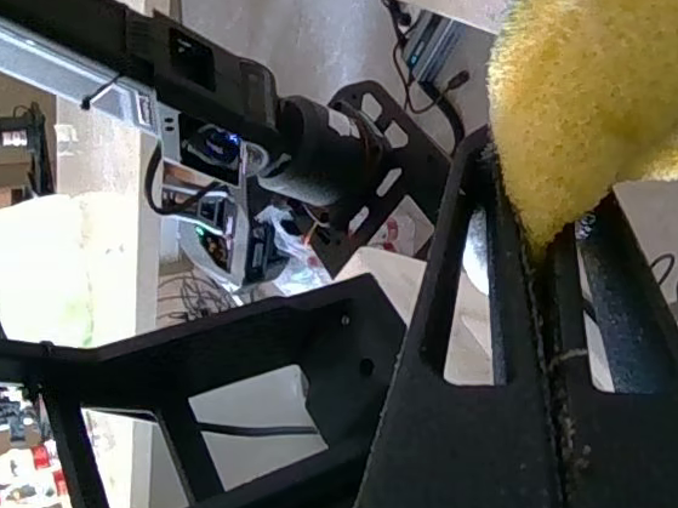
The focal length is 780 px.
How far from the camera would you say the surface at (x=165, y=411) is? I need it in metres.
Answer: 0.333
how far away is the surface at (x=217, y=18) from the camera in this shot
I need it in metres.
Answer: 3.274
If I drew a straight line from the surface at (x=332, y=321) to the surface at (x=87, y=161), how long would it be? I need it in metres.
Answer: 1.419
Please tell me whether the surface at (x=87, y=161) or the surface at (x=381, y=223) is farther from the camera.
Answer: surface at (x=87, y=161)
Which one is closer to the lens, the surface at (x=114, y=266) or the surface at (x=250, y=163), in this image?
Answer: surface at (x=250, y=163)
